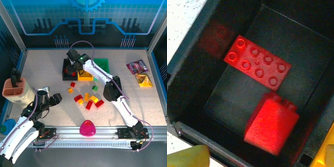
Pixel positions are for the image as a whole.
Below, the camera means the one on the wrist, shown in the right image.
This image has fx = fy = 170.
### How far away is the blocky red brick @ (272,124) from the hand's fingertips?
~6.1 cm.

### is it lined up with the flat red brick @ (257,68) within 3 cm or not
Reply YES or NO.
YES.

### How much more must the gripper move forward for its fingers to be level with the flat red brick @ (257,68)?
~9.5 cm.

